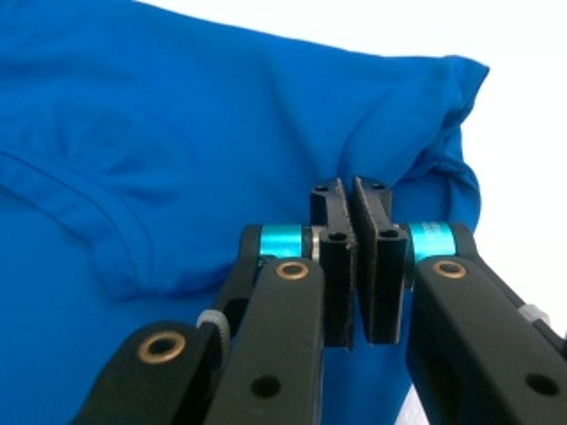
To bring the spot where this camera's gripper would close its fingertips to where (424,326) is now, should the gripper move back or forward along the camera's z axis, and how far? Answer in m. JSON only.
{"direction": "back", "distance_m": 0.043}

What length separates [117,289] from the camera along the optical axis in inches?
5.46

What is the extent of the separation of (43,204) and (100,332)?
0.070m

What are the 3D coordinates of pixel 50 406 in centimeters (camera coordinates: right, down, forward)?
(-6.9, 5.8, 11.9)

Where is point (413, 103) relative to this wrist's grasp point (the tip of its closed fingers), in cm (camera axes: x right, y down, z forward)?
(3.4, -4.8, 3.2)

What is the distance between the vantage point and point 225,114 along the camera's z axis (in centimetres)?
18.0

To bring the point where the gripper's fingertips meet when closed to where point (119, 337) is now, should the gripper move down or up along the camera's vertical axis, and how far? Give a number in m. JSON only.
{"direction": "down", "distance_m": 0.035}

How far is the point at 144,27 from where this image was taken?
212 millimetres

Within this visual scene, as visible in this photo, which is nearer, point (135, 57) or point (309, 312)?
point (309, 312)

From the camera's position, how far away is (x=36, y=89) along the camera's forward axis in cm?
20.3

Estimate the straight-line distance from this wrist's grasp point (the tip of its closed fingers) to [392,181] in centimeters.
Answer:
3.7

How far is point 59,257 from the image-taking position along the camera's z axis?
0.510 ft

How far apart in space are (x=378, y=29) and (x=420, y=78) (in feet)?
0.262

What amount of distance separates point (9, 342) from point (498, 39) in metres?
0.254

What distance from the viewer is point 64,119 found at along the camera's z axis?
0.190 meters

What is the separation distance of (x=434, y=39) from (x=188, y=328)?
0.206 m

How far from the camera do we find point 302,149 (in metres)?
0.163

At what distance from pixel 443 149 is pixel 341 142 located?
0.132 ft

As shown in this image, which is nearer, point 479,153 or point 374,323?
point 374,323

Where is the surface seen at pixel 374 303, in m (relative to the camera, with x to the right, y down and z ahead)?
(0.020, 0.020, 0.085)

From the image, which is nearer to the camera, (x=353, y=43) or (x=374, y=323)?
(x=374, y=323)

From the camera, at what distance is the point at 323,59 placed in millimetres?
180

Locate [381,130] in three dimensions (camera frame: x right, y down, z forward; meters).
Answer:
(0.037, -0.031, 0.142)

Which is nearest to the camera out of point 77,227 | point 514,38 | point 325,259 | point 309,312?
point 309,312

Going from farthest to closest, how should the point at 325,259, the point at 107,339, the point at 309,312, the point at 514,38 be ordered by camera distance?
the point at 514,38 > the point at 107,339 > the point at 325,259 > the point at 309,312

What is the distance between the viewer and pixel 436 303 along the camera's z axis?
62mm

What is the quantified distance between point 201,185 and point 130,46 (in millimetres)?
101
